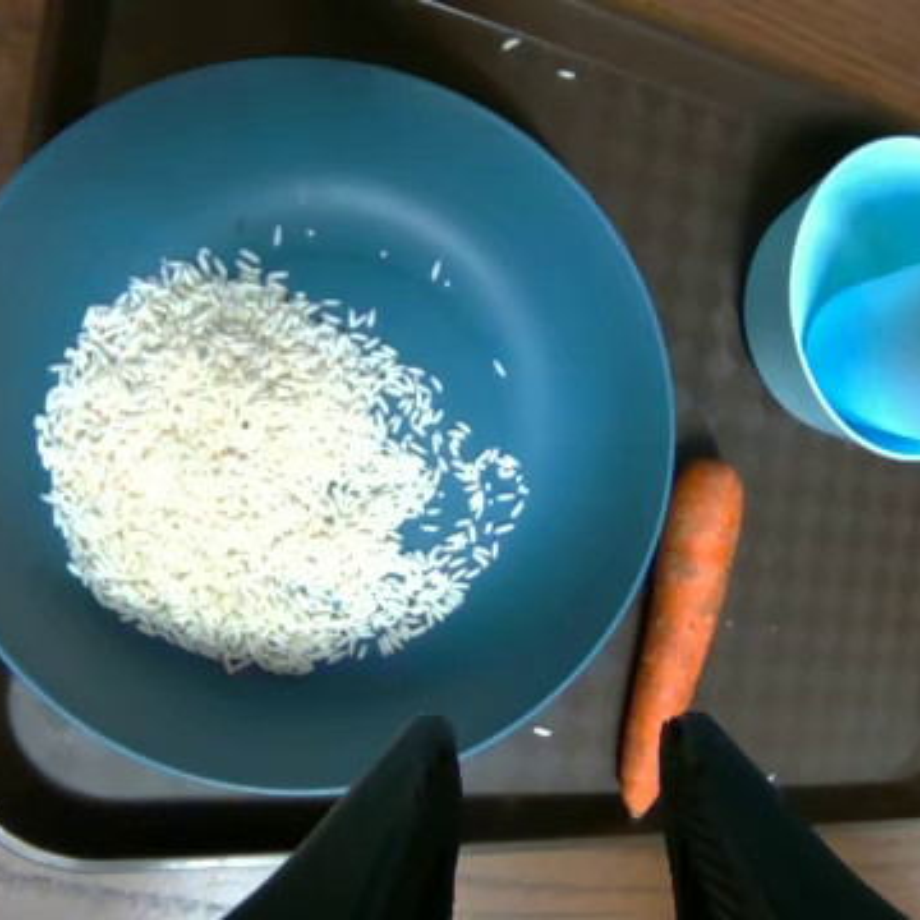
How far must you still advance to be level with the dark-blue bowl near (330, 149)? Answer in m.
0.195
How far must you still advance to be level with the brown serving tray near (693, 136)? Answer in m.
0.276
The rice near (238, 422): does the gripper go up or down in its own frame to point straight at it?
down
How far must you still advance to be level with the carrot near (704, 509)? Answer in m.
0.193
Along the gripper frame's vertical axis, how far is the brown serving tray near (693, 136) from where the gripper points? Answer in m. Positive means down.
-0.044
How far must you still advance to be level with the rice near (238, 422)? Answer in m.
0.162
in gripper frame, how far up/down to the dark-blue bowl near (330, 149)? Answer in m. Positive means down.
-0.047
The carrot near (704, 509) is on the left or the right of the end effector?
right
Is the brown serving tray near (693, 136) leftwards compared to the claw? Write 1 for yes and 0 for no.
0
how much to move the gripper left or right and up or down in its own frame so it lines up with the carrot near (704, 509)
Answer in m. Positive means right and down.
(0.052, 0.076)
